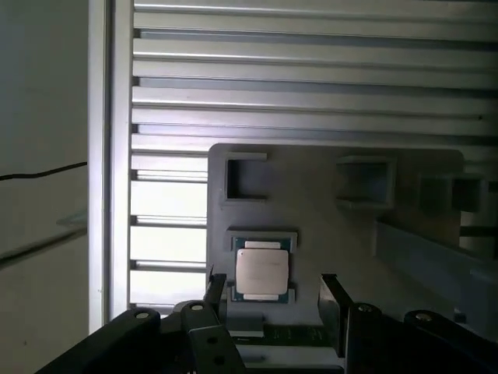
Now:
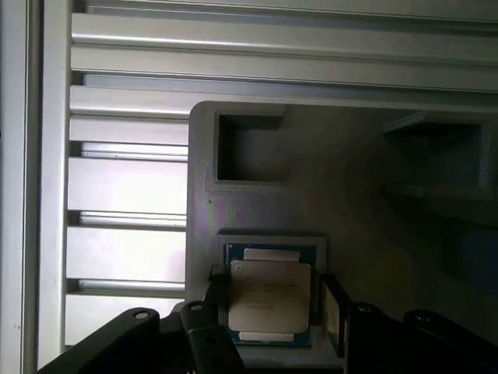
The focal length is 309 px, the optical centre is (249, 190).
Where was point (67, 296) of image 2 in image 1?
[130, 271]
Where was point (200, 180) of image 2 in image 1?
[216, 195]
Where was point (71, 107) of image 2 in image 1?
[132, 147]
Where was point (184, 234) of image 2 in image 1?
[205, 230]
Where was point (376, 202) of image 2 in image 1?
[332, 208]
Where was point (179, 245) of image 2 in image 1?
[202, 237]
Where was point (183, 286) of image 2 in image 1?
[204, 265]
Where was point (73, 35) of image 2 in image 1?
[133, 100]
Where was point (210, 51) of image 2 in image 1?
[222, 109]
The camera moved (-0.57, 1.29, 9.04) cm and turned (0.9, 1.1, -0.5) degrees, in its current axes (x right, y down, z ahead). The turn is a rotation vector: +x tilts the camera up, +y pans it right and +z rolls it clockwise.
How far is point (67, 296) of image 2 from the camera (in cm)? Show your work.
Same point in image 1: (130, 271)
Lens distortion: small
Corrected for the turn = (130, 271) rotated by (-0.9, -1.1, 0.5) degrees = (122, 276)
Disparity in x = 122 − 67 = 55 px
Pixels from centre = 122 − 249 = -127 px
Depth = (focal length × move right − pixels from centre × move ahead) / disparity = (309 × (-0.57) − (-127) × 9.04) / 55 = (-176.13 − (-1148.08)) / 55 = 971.95 / 55 = 17.7 cm
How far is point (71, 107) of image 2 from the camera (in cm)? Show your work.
Same point in image 1: (132, 147)
Lens distortion: small
Corrected for the turn = (132, 147) rotated by (-0.9, -1.1, 0.5) degrees = (126, 151)
Disparity in x = 126 − 71 = 55 px
Pixels from centre = 126 − 249 = -123 px
Depth = (focal length × move right − pixels from centre × move ahead) / disparity = (309 × (-0.57) − (-123) × 9.04) / 55 = (-176.13 − (-1111.92)) / 55 = 935.79 / 55 = 17.0 cm
